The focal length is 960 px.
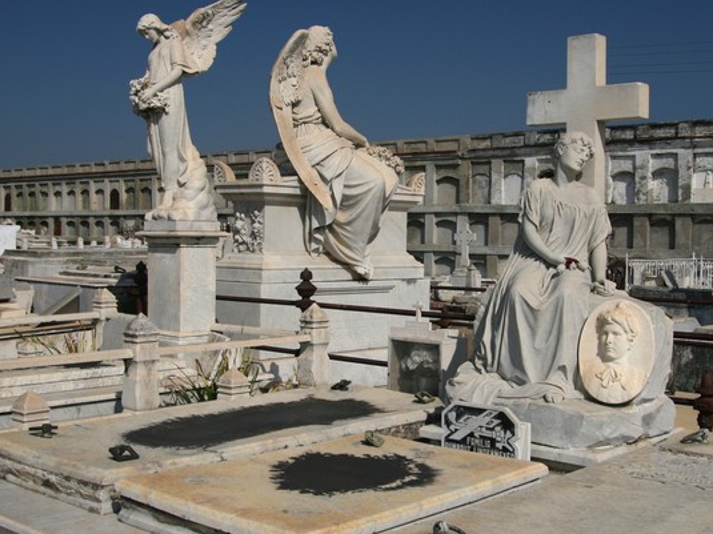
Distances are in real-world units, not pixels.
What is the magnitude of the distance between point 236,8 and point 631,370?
6.17m

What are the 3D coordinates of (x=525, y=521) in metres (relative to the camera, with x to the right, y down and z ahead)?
(0.82, 1.23, 4.61)

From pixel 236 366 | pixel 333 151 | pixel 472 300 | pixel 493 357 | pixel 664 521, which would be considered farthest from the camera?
pixel 472 300

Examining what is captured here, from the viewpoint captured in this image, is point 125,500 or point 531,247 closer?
point 125,500

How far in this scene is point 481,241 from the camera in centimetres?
4508

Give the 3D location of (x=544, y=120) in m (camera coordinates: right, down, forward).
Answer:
(1.77, -1.38, 8.96)

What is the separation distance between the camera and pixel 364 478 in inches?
215

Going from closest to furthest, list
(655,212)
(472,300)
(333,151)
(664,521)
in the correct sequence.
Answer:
(664,521) → (333,151) → (472,300) → (655,212)

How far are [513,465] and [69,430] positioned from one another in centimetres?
305

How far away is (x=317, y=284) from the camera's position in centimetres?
1132

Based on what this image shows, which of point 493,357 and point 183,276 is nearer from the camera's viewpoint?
point 493,357

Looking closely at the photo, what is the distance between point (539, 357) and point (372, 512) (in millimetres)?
2681

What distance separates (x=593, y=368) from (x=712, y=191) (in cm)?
3524

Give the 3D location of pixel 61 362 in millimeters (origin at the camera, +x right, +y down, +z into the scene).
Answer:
(-2326, 758, 7699)

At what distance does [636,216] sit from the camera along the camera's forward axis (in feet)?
132

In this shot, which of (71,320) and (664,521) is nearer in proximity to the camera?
(664,521)

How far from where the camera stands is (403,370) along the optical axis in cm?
869

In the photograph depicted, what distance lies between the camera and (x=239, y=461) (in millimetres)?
5905

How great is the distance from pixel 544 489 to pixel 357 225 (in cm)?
659

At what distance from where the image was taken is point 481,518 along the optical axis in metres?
4.65

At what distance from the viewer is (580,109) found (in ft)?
28.5

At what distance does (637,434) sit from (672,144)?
119ft

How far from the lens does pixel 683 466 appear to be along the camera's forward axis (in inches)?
227
